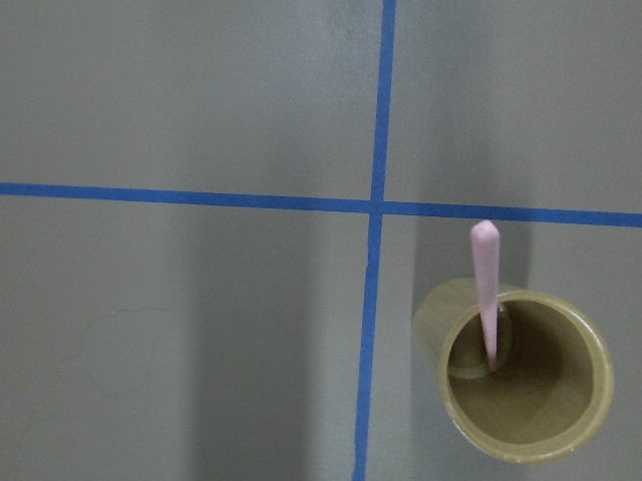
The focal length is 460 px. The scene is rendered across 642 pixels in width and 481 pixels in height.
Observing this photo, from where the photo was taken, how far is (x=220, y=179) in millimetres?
363

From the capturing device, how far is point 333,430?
1.160 ft

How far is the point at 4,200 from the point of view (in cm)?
37.7

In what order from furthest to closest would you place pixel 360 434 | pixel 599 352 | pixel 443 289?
pixel 360 434
pixel 443 289
pixel 599 352

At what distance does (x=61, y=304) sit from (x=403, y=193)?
0.935 ft

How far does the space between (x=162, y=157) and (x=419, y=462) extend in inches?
12.09

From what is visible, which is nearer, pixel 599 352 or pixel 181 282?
pixel 599 352

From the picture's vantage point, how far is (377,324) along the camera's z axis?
0.35 meters

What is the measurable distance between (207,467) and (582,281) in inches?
12.50

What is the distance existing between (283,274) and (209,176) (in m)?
0.10

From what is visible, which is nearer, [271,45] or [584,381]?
[584,381]

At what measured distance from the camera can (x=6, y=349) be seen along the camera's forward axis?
375 millimetres

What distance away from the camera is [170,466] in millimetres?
363

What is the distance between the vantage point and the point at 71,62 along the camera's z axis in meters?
0.37

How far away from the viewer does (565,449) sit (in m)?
0.22

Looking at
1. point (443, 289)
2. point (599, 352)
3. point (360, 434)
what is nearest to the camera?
point (599, 352)

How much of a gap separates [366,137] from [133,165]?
18.5 centimetres

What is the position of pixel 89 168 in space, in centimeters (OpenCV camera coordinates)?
(-18.6, -5.6, 37.1)

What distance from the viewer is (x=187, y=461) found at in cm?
36.2

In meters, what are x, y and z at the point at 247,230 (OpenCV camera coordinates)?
(-0.058, -0.006, 0.360)

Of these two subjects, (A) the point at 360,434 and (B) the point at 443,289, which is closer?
(B) the point at 443,289

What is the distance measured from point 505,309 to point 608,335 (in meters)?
0.08

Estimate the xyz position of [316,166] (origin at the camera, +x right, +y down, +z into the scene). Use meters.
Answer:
(-0.004, -0.056, 0.357)
